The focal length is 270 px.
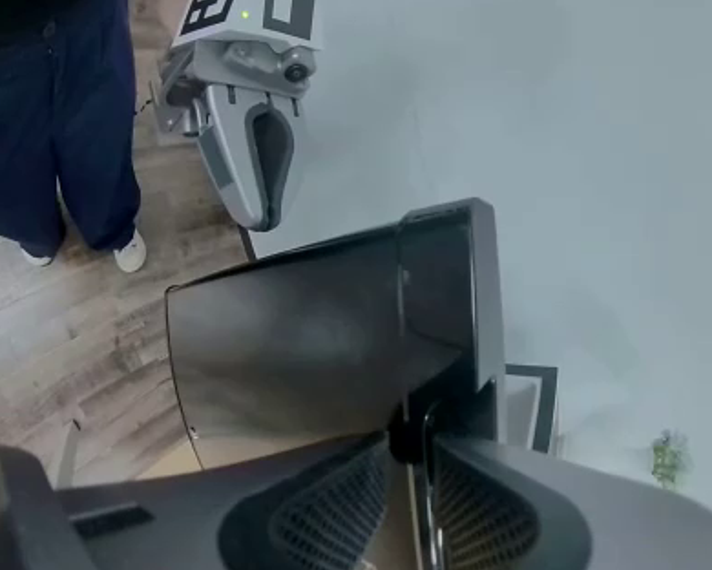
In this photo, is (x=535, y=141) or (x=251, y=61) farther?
(x=535, y=141)

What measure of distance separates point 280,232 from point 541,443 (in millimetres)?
1051

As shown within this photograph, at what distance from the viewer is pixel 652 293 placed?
36.5 cm

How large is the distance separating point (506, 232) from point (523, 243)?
45mm

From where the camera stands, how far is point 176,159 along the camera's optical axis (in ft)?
3.600

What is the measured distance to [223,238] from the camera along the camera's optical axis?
1.231 metres

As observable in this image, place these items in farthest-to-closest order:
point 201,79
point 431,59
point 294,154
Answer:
point 431,59, point 294,154, point 201,79

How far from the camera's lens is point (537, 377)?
1.126 ft

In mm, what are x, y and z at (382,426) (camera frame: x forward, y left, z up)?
(112, -10, -62)

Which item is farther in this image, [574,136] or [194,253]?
[194,253]

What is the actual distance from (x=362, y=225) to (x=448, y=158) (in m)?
0.318

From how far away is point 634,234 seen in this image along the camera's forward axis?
36.9 cm

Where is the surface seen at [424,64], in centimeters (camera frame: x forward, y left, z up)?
(54.2, -13.9, 52.3)

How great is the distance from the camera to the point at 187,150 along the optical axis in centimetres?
113.0

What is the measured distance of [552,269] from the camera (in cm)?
50.3

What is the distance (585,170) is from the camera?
40.3cm

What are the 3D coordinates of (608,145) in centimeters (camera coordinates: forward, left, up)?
(35.7, -46.3, 27.9)

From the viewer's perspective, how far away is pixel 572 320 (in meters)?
0.501

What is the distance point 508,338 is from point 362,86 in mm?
775

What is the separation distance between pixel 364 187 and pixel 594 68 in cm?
61.7

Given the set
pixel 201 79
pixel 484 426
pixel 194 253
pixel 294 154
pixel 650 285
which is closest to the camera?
pixel 484 426

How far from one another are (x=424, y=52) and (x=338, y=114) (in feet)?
0.968

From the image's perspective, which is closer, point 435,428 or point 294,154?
point 435,428
